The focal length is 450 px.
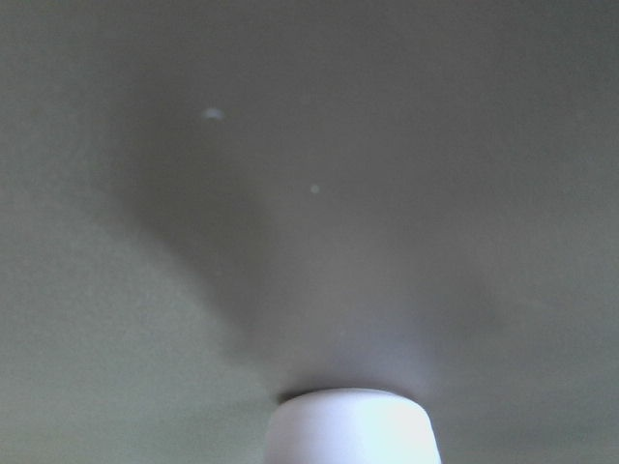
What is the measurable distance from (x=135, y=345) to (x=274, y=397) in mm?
58

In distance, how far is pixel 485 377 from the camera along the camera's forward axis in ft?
0.457

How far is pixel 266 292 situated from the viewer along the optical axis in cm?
9.8

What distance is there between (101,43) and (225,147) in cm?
2.0

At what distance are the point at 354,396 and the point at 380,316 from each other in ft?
0.166

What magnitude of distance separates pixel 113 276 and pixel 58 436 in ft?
0.561

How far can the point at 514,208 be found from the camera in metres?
0.074

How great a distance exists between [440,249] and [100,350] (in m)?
0.098

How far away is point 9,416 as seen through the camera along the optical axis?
18.6 cm

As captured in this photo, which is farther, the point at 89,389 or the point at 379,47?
the point at 89,389

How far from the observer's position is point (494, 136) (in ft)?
0.203

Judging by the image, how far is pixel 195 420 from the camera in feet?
0.610

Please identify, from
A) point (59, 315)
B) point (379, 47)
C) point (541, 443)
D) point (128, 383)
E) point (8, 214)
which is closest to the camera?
point (379, 47)

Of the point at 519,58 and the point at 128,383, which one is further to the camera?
the point at 128,383

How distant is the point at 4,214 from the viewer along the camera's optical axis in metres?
0.077

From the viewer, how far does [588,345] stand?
119 millimetres

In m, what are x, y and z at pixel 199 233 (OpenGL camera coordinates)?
(-0.020, 0.000, -0.081)

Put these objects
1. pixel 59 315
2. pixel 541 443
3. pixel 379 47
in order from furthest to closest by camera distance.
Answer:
pixel 541 443, pixel 59 315, pixel 379 47

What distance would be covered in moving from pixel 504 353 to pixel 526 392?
40mm

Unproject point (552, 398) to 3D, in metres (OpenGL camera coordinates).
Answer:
(0.085, -0.057, -0.157)

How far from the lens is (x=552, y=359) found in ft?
0.416

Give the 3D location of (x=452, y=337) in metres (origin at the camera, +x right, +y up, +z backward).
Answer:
(0.037, -0.027, -0.116)

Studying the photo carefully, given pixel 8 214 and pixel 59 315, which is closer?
pixel 8 214
